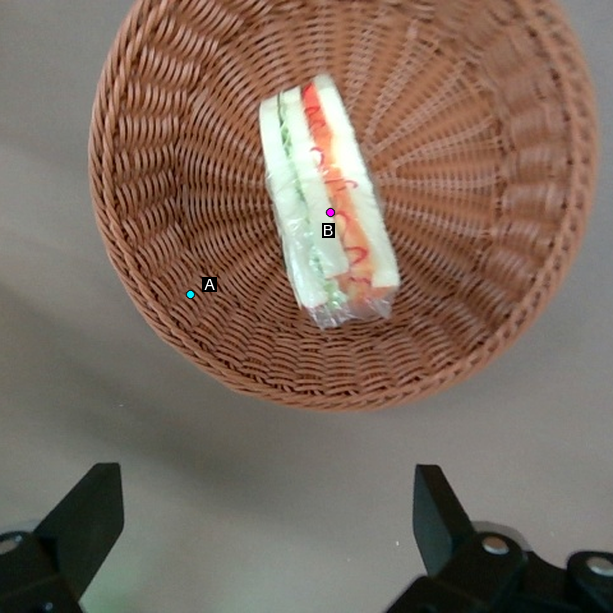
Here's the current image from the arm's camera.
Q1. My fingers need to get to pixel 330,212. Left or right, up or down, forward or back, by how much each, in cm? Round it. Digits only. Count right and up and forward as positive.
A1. [+2, +9, +10]

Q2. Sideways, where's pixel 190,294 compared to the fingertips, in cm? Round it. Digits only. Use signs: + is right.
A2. -7

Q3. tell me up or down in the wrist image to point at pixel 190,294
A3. up

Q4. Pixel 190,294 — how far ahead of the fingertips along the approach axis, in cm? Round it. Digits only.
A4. 19

